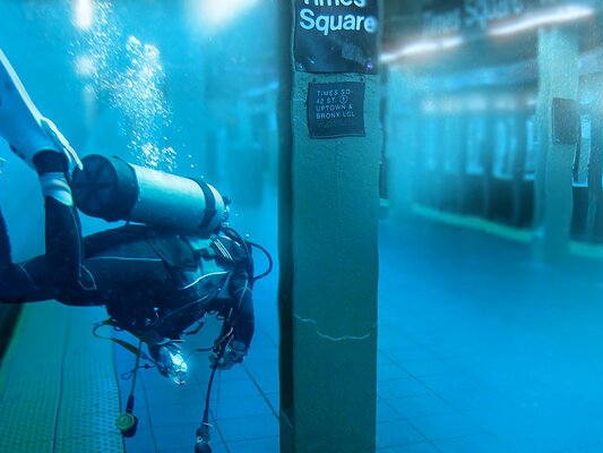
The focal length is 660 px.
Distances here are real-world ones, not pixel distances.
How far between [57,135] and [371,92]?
138cm

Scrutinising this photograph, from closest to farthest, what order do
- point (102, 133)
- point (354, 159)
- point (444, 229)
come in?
point (354, 159)
point (102, 133)
point (444, 229)

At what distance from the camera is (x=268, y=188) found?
430 centimetres

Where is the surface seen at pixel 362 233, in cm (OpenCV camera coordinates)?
(28, 3, 309)

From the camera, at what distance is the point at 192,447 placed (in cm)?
393

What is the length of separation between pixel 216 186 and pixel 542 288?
624cm

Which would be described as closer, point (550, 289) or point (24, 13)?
point (24, 13)

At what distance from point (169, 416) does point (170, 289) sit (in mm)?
1677

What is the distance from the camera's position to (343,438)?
3.16 m

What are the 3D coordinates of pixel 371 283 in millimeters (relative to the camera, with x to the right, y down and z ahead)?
(332, 271, 3136)

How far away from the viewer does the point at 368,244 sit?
310cm

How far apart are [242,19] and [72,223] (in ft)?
9.52

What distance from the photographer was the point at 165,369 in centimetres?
310

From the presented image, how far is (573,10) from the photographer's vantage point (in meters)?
7.96

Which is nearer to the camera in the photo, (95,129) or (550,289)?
(95,129)

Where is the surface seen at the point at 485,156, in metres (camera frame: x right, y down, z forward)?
(3.53, -1.33, 12.62)

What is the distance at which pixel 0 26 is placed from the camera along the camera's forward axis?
299cm

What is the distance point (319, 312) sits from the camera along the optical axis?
3.06 m

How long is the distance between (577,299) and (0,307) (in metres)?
7.22

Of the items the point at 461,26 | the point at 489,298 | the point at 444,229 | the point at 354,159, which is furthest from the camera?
the point at 444,229

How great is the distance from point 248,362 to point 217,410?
56cm

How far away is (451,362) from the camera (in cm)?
560

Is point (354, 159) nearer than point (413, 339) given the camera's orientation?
Yes
